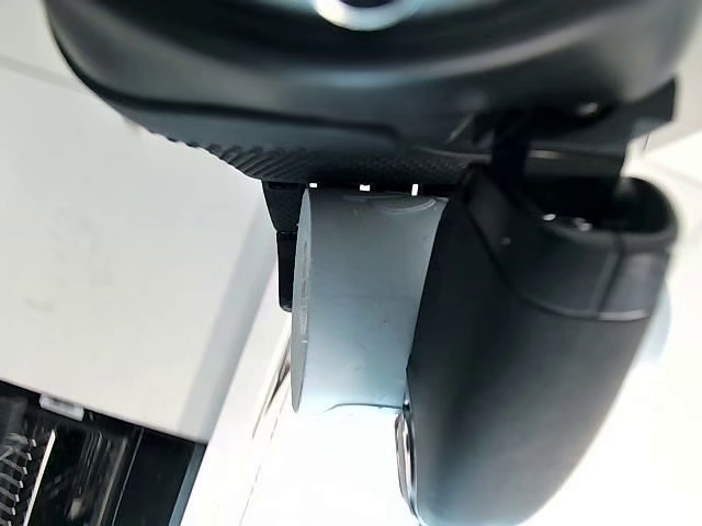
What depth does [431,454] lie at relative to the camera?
0.064 m

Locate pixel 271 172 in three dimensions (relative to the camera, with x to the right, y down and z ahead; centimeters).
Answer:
(-2.5, -2.8, 8.6)

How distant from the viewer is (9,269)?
416 millimetres

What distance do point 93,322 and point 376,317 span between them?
508mm

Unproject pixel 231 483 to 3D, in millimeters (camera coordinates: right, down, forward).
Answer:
(-169, 256, 406)

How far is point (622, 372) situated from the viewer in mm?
47

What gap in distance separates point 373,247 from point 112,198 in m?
0.498

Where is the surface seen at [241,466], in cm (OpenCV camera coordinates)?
(-15.6, 23.4, 40.5)

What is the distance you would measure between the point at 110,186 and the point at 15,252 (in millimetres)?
149

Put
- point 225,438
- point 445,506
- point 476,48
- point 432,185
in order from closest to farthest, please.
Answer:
point 476,48 → point 445,506 → point 432,185 → point 225,438

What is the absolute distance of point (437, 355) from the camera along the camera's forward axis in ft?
0.201

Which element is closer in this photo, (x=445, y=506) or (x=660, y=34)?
(x=660, y=34)

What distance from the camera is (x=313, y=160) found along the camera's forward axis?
7.6 centimetres

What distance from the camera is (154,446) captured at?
0.434 meters

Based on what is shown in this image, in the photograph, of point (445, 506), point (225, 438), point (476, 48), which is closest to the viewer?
point (476, 48)

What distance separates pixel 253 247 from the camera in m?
0.439

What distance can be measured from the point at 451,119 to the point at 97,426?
57.7 centimetres

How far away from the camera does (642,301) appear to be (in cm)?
4.2

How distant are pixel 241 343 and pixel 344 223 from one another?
40.7 cm

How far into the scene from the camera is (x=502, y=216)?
44mm

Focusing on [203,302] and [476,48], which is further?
[203,302]
